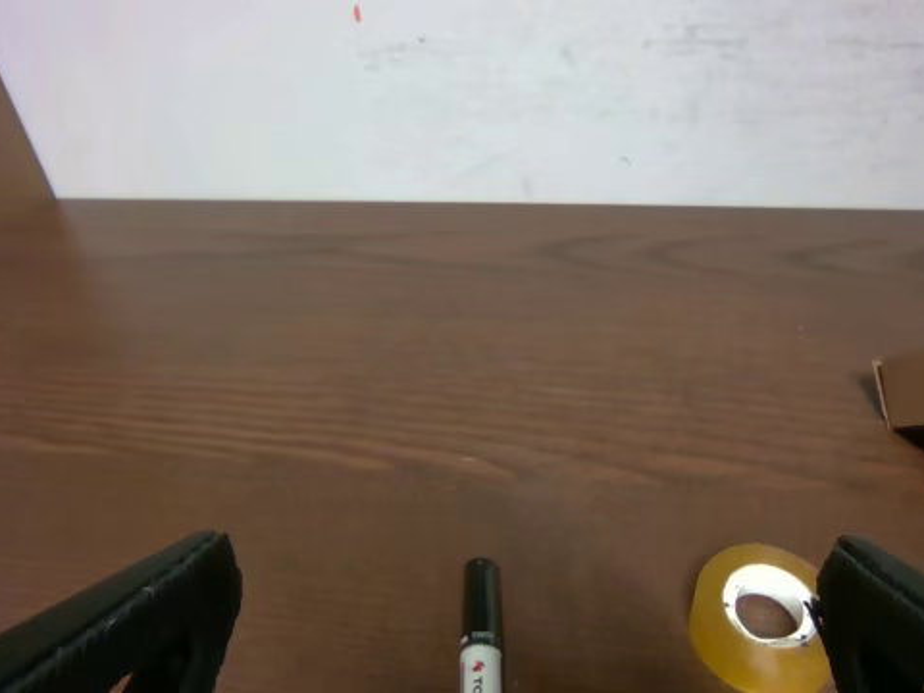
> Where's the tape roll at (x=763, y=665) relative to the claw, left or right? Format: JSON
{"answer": "right"}
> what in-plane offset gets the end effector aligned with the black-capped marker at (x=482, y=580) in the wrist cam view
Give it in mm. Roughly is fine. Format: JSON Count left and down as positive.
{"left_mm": 16, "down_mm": 125}
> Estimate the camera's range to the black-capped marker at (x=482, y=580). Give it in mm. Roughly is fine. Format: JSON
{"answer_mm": 255}
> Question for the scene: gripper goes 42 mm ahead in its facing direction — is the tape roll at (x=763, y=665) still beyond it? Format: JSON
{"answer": true}
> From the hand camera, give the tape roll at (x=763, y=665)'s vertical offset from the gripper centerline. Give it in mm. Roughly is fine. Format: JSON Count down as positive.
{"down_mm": 125}
